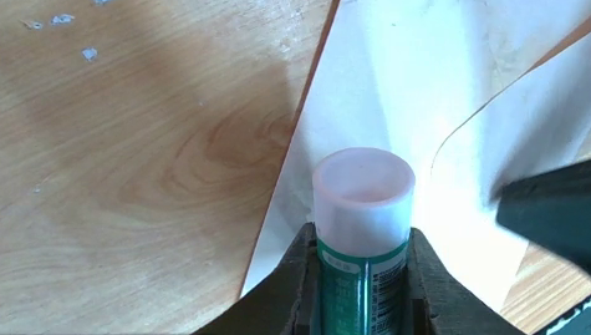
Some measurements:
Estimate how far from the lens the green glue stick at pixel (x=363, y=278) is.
10.6 cm
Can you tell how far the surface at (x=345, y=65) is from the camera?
12.8 cm
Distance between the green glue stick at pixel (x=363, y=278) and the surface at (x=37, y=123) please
7.0 cm
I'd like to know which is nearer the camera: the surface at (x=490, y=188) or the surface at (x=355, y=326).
the surface at (x=355, y=326)
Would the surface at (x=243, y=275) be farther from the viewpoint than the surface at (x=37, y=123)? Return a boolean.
true
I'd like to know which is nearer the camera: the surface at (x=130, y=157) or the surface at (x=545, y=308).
the surface at (x=130, y=157)
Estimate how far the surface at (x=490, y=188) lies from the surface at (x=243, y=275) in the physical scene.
8.5 cm
